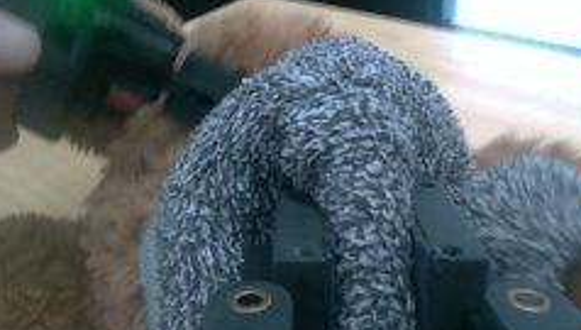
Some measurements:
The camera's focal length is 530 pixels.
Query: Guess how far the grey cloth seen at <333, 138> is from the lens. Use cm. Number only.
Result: 8.9
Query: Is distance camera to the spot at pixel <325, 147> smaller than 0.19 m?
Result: Yes.
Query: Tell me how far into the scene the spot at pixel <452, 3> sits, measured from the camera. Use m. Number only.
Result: 1.943
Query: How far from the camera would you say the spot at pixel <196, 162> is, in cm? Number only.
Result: 9.4
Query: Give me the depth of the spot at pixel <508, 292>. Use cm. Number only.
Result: 7.1
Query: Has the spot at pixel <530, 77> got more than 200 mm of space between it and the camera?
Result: Yes.
